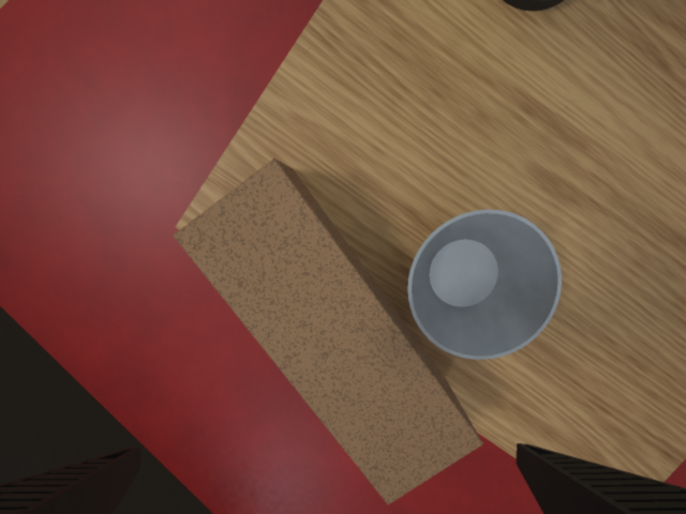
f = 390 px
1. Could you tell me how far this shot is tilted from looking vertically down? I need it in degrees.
9°.
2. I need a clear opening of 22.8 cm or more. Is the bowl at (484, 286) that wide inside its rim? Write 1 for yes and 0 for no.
0
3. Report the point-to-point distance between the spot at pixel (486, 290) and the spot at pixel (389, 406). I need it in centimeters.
15.1 cm.
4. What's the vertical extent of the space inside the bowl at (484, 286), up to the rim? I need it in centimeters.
5.2 cm.
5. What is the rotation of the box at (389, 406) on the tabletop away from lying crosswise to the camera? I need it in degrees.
54°.
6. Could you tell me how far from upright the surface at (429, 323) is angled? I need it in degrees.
26°.
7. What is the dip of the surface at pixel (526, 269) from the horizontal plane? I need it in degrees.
63°.
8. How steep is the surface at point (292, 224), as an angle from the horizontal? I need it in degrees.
0°.
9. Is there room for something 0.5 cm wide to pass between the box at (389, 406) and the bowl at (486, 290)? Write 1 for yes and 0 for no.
1
